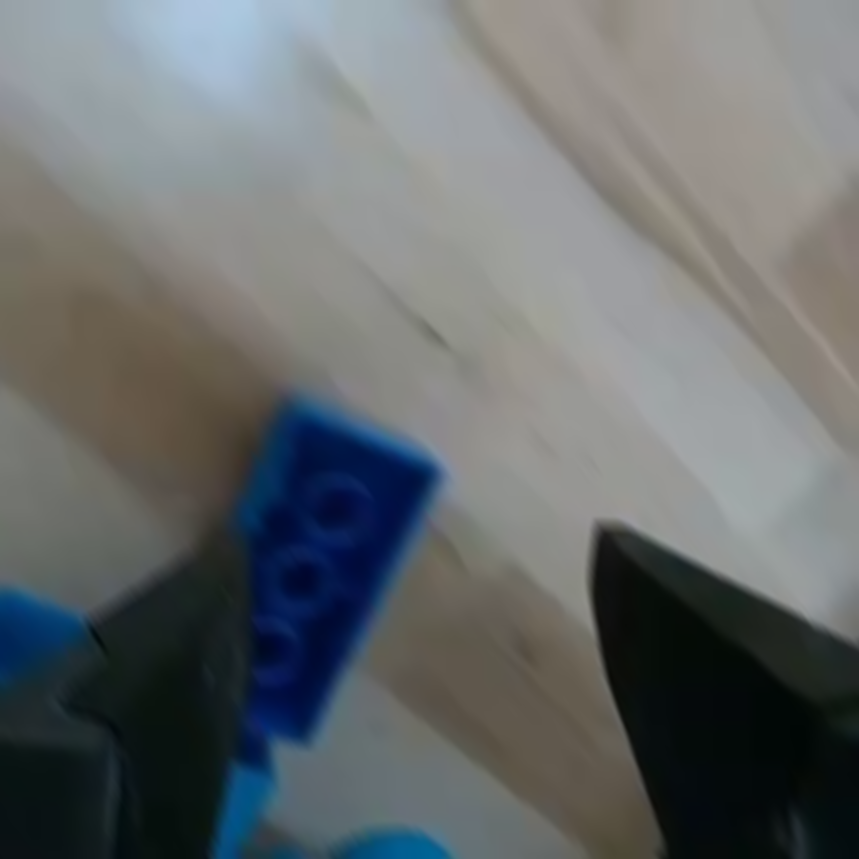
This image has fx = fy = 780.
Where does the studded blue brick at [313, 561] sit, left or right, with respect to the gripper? In the photo, the studded blue brick at [313, 561] is found to the left of the gripper.
